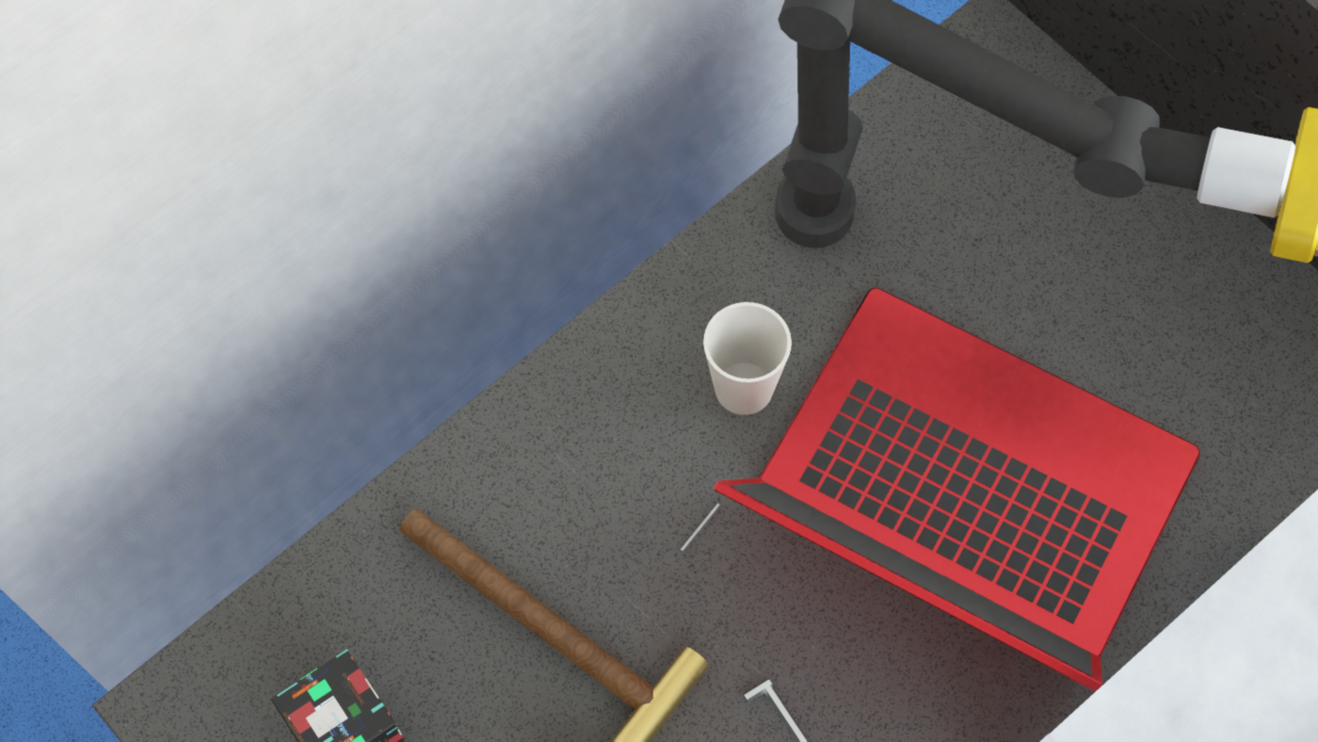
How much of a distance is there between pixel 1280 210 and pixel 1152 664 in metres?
0.382

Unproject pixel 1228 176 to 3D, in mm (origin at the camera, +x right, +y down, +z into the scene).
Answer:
(441, -151, 1556)

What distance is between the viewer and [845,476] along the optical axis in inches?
69.00

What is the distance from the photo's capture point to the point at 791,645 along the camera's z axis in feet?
5.599

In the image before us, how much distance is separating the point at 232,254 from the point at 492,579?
38.1 cm

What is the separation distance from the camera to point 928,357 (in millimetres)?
1798

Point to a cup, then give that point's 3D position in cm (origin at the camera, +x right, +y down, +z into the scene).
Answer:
(746, 354), at (7.8, -1.5, 179.4)

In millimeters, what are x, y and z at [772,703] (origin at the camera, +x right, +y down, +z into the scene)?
(95, 279, 1682)

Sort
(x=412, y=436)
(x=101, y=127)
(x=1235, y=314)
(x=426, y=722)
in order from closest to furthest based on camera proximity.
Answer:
(x=101, y=127), (x=426, y=722), (x=1235, y=314), (x=412, y=436)

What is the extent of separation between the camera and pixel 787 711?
66.02 inches

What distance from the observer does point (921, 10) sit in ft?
9.330

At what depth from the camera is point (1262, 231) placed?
73.17 inches

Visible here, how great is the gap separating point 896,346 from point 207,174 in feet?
2.036

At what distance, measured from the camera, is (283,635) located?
5.625 ft

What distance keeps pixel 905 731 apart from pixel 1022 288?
0.429 metres

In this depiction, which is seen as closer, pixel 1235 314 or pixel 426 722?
pixel 426 722

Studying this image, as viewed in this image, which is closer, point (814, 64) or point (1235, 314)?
point (814, 64)

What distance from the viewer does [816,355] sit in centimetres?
181.3
